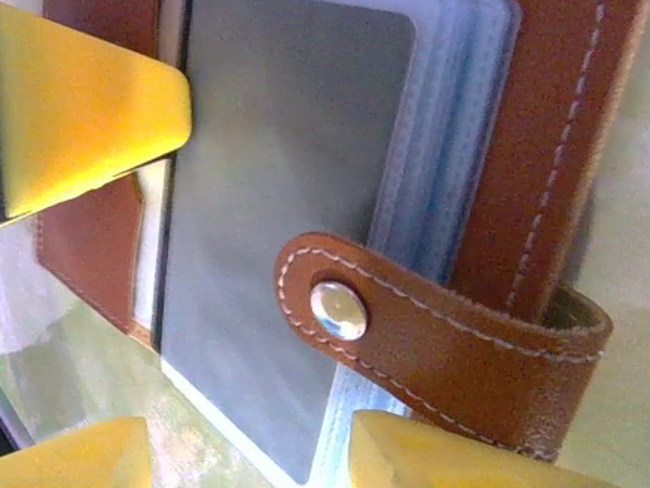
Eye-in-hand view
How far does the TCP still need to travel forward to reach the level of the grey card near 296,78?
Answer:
2.8cm
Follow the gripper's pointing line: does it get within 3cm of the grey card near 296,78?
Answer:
no
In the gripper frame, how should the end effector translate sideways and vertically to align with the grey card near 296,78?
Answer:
0.8cm right, then 5.2cm up
